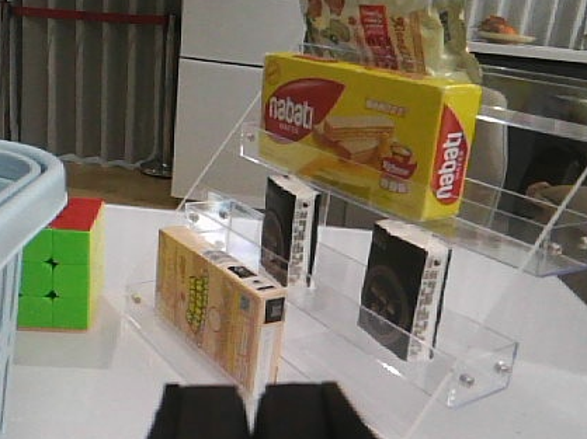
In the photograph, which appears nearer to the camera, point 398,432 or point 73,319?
point 398,432

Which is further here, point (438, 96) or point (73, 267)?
point (73, 267)

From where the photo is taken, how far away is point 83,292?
55.2 centimetres

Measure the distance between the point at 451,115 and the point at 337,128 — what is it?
0.10 m

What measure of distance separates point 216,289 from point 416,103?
0.635 ft

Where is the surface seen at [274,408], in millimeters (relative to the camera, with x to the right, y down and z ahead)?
(-3, 28, 102)

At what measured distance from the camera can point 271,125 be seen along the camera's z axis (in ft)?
1.93

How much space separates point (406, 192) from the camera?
0.48 meters

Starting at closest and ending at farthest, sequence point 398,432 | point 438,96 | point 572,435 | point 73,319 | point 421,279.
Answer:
point 421,279 < point 438,96 < point 398,432 < point 572,435 < point 73,319

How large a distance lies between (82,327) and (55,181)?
25.8cm

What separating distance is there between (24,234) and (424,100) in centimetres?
27.3

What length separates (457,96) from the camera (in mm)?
453

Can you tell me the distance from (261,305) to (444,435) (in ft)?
0.53

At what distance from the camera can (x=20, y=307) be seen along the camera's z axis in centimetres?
54.8

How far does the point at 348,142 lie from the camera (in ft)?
1.70

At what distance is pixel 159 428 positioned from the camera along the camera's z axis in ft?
0.31

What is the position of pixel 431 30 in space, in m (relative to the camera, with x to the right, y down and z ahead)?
(0.096, -0.132, 0.500)

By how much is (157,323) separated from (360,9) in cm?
30.2

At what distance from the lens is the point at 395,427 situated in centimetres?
48.9

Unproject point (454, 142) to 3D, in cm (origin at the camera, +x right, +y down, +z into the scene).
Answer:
(10.4, -5.0, 46.5)

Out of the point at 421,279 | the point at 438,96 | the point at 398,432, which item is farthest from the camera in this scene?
the point at 398,432

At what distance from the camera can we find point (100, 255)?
0.60 meters

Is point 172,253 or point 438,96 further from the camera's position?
point 172,253
